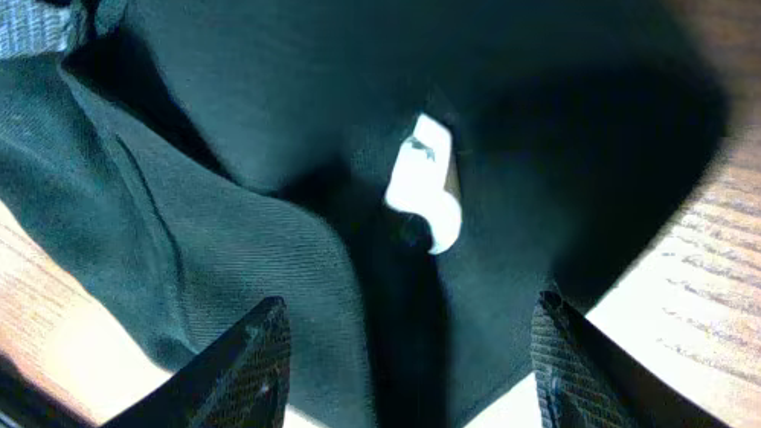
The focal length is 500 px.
Prompt: Give the along-axis distance from the fingertip plane to the shirt seen at (275,79). In inches, please. Roughly is fine. Number only.
Response: 3

Prompt: Does the shirt seen at (275,79) lie on the left-hand or right-hand side of the gripper?
Response: left

Prompt: In the wrist cam view, is the shirt seen at (275,79) up or down from where the gripper points, and by how much, in inches? Roughly is fine.
Response: 1 up

